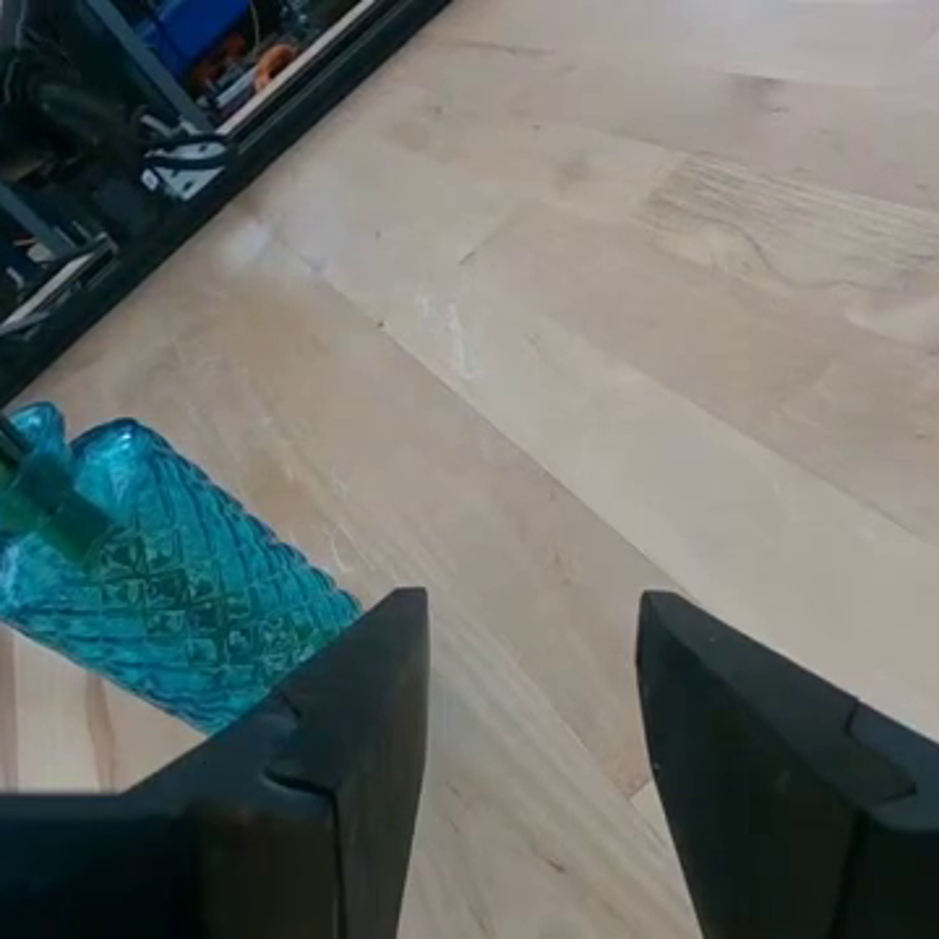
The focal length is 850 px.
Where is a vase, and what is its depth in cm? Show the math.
Pixel: (134, 572)
Endpoints: (66, 657), (211, 482)
Apparent span = sqrt((211 - 66)**2 + (657 - 482)**2) = 227 px
Actual span ~ 5.2 cm
Distance from the camera = focal length * actual span / apparent span = 850 * 5.2 / 227 = 19.5 cm
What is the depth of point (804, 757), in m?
0.065
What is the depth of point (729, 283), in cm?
28.9
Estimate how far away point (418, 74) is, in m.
0.577
